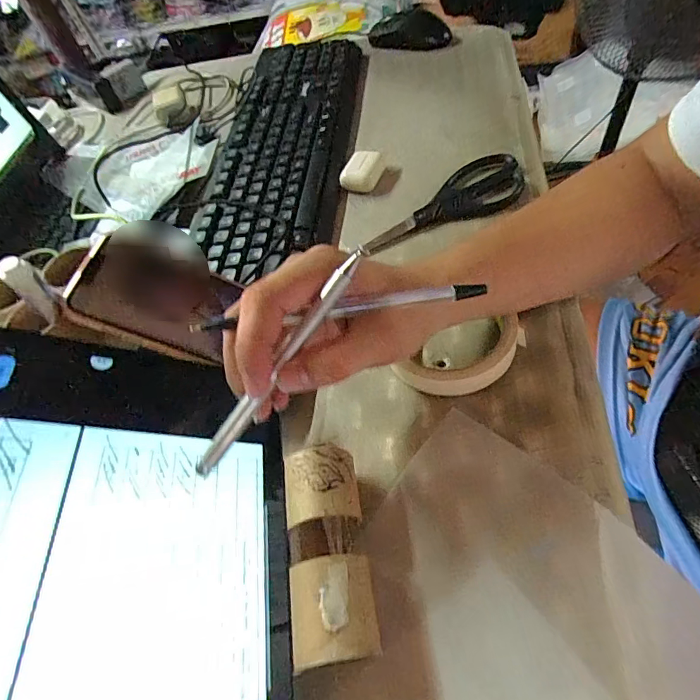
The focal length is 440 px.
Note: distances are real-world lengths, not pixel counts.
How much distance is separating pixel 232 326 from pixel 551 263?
0.204m

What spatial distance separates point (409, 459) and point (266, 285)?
15.4 centimetres

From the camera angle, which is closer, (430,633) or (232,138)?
(430,633)

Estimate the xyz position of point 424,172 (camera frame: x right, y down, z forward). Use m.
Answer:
(0.079, -0.189, 0.455)

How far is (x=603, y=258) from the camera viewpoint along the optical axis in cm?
28.4

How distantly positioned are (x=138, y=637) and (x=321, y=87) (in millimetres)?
551

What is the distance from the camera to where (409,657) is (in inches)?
8.68

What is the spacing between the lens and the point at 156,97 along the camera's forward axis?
56.6cm

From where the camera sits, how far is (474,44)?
1.886 ft

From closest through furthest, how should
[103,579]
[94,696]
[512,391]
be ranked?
1. [94,696]
2. [103,579]
3. [512,391]

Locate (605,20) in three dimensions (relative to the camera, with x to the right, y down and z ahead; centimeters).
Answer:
(113.5, -146.5, 186.0)

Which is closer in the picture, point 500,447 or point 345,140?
point 500,447

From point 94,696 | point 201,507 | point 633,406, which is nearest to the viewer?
point 94,696

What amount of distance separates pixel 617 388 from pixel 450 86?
417 mm

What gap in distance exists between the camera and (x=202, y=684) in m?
0.186

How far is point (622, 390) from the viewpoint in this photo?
0.472 m

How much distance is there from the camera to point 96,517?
0.204 m

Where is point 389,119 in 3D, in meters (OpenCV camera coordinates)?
(0.047, -0.270, 0.501)

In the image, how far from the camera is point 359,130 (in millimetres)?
491

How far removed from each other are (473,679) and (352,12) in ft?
3.544

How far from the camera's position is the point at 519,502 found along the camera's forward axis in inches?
9.83

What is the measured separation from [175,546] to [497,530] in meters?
0.170

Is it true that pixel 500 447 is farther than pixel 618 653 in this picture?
Yes
